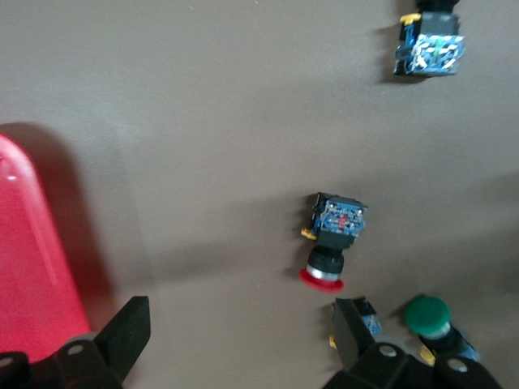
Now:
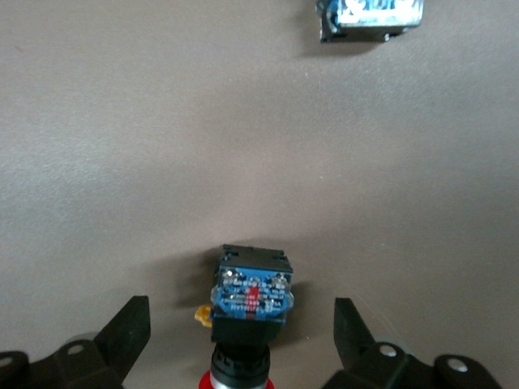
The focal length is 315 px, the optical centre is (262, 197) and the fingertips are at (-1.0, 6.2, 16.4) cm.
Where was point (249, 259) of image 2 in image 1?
[341, 199]
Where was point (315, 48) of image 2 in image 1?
[389, 77]
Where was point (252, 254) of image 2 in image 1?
[340, 198]
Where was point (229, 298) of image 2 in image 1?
[329, 219]
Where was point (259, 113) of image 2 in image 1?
[351, 113]
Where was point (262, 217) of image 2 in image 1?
[345, 177]
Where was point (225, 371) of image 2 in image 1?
[320, 262]
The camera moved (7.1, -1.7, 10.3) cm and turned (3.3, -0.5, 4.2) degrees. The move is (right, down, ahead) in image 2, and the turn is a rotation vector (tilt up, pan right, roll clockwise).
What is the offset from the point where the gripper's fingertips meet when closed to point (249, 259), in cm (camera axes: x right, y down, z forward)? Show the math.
In image 1: (341, 199)
Lens distortion: small
Corrected for the turn = (341, 199) rotated by (-3.3, 0.5, -4.2) degrees = (345, 211)
Shift in x = 345 - 249 = 96 px
Pixels from centre = 345 - 262 = 83 px
Depth = (focal length * move right - pixels from centre * move ahead) / shift = (315 * 7.1 - 83 * 10.3) / 96 = (2236.5 - 854.9) / 96 = 1381.6 / 96 = 14.4 cm
Right of the camera = (x - centre x) * depth / focal length = (249 - 262) * 14.4 / 315 = -0.6 cm
Down from the camera = (y - centre y) * depth / focal length = (259 - 197) * 14.4 / 315 = 2.8 cm
Offset = (right, down, depth) - fingertips = (-0.6, 2.8, 14.4) - (-1.0, 6.2, 16.4) = (0.4, -3.4, -2.0) cm
Between the fingers? no
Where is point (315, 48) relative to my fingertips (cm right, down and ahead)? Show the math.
In image 1: (389, 77)
Lens distortion: small
Corrected for the turn = (389, 77) rotated by (-3.3, 0.5, -4.2) degrees = (381, 88)
Shift in x = 381 - 315 = 66 px
Pixels from centre = 381 - 262 = 119 px
Depth = (focal length * move right - pixels from centre * move ahead) / shift = (315 * 7.1 - 119 * 10.3) / 66 = (2236.5 - 1225.7) / 66 = 1010.8 / 66 = 15.3 cm
Right of the camera = (x - centre x) * depth / focal length = (315 - 262) * 15.3 / 315 = 2.6 cm
Down from the camera = (y - centre y) * depth / focal length = (48 - 197) * 15.3 / 315 = -7.2 cm
Offset = (right, down, depth) - fingertips = (2.6, -7.2, 15.3) - (-1.0, 6.2, 16.4) = (3.6, -13.4, -1.1) cm
Between the fingers? no
